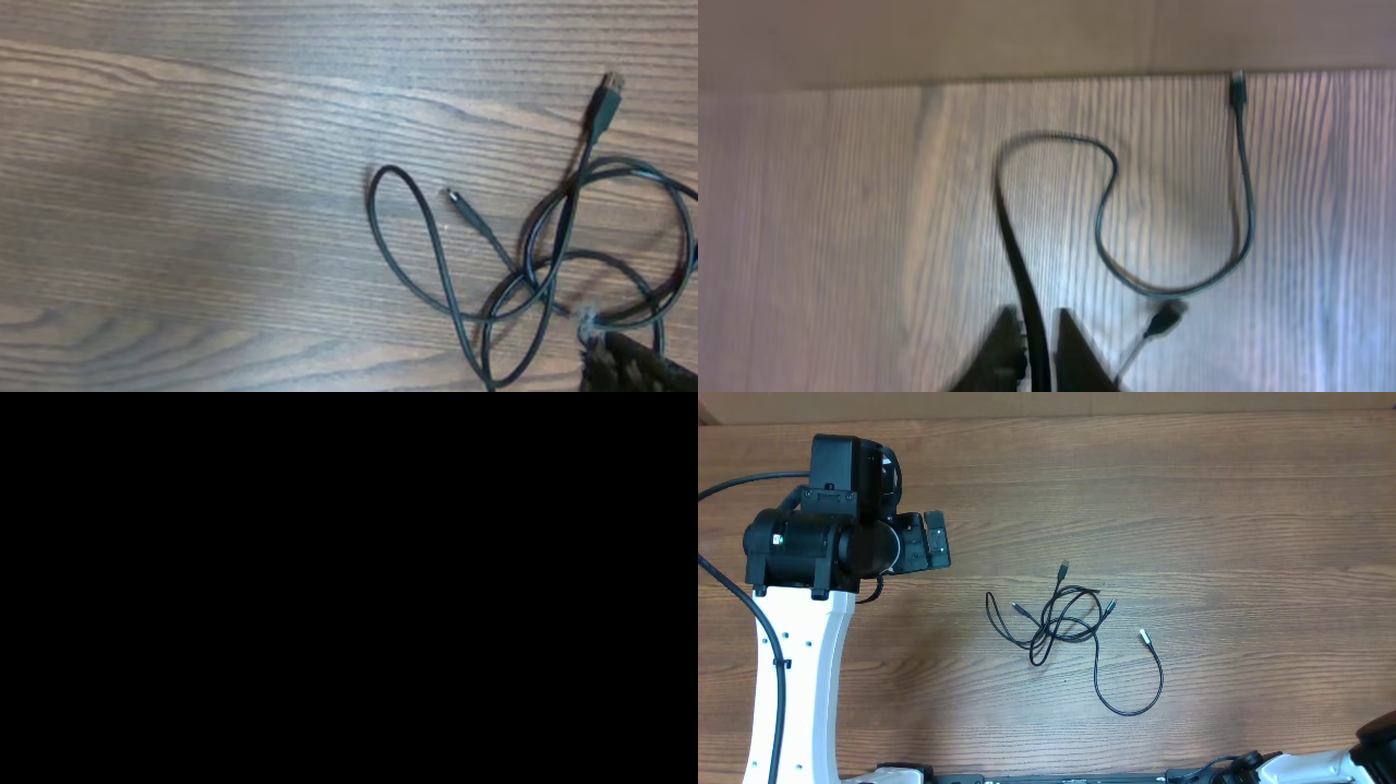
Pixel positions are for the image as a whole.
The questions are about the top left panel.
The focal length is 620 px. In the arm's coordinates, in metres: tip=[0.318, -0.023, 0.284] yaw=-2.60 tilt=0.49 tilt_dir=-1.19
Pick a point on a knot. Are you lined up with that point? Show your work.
Knot: pixel (573, 262)
Going straight down, the gripper lands at: (251, 203)
Offset right in the picture: about 0.211 m
Offset up in the picture: about -0.038 m
Picture right, in the arm's axes = (cos(yaw), sin(yaw)) = (cos(-2.60), sin(-2.60)) = (-0.857, -0.516)
Picture up, in the arm's axes = (-sin(yaw), cos(yaw)) = (0.516, -0.857)
Move = offset right * picture right + offset up * picture up = 0.211 * (-0.857, -0.516) + (-0.038) * (0.516, -0.857) = (-0.200, -0.076) m
Target = tip + move = (0.318, -0.023) + (-0.200, -0.076) = (0.118, -0.099) m
Distance to move = sqrt((-0.200)^2 + (-0.076)^2) = 0.214 m
Lined up (within 0.02 m)? 0.214 >= 0.02, so no
